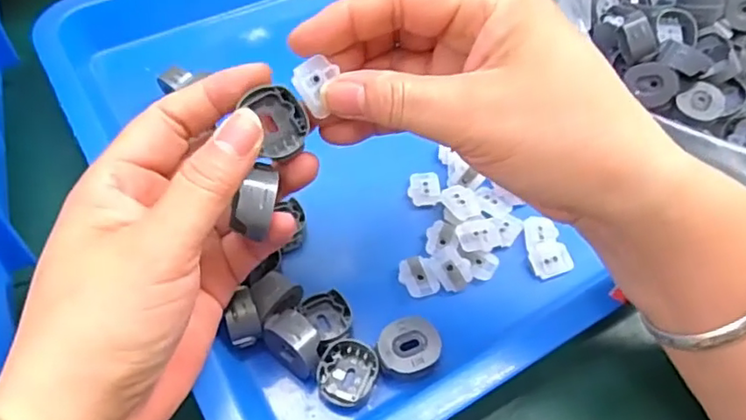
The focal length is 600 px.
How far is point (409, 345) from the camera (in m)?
0.273
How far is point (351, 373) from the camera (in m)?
0.267
